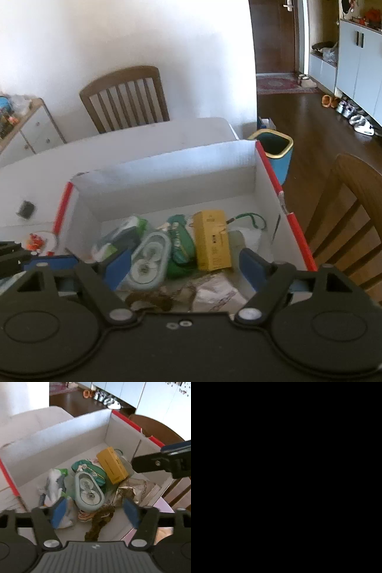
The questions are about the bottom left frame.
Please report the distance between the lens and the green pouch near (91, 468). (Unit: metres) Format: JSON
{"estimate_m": 0.298}
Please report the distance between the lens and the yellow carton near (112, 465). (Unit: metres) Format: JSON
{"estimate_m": 0.294}
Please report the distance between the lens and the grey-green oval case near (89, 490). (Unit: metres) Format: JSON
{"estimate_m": 0.258}
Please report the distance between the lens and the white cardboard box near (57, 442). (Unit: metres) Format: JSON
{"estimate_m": 0.297}
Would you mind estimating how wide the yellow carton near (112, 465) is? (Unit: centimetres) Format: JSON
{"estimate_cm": 3.9}
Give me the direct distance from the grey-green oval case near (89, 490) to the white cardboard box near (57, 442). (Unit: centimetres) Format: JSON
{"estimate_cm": 11.9}
